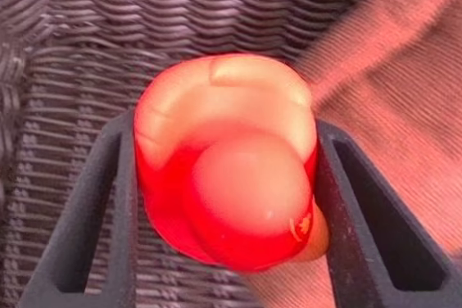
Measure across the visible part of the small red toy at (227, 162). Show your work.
True size ≈ 4.2 cm
Endpoints: (216, 55), (240, 270)
Size in pixels = sqrt((240 - 216)^2 + (270 - 55)^2) = 216 px
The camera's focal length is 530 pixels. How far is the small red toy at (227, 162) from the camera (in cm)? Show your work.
Depth = focal length * true size / size in pixels = 530 * 4.2 / 216 = 10.3 cm
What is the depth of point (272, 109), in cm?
10.2
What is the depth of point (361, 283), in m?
0.081
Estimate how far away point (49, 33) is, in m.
0.230
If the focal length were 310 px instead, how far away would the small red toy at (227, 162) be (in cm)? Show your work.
Depth = focal length * true size / size in pixels = 310 * 4.2 / 216 = 6.0 cm
